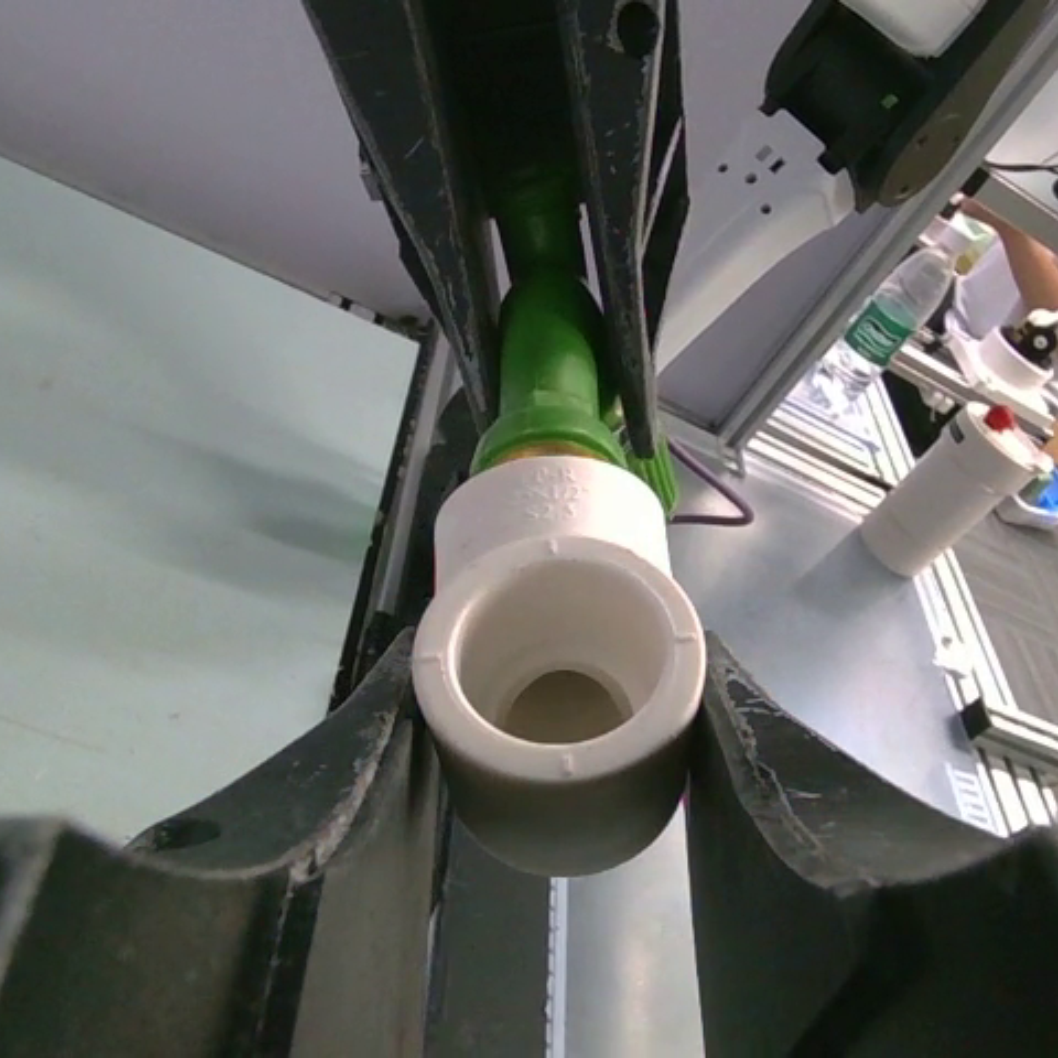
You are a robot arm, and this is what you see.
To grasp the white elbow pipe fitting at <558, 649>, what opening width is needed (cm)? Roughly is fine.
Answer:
3 cm
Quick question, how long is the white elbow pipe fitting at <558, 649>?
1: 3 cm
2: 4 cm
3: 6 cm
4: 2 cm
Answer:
3
